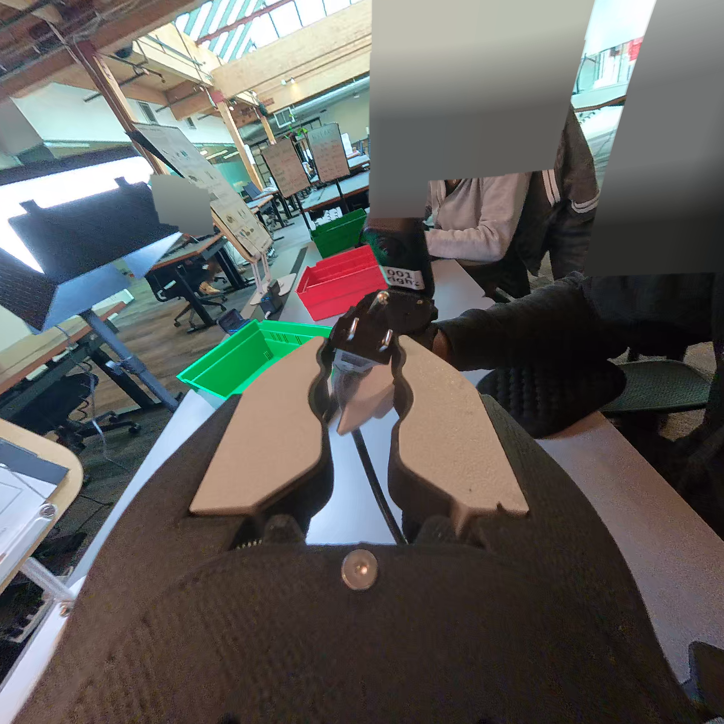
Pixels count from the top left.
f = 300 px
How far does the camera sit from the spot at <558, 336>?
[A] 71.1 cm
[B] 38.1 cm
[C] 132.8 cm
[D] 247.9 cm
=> [B]
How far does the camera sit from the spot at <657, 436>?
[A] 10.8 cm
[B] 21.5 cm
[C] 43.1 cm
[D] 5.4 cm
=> [C]
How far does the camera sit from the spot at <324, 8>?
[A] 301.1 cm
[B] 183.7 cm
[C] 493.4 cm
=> [C]
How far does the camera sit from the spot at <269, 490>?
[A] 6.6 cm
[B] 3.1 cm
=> [A]
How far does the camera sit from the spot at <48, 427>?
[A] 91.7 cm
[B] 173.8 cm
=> [B]
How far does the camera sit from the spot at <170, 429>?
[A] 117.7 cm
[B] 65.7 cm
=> [B]
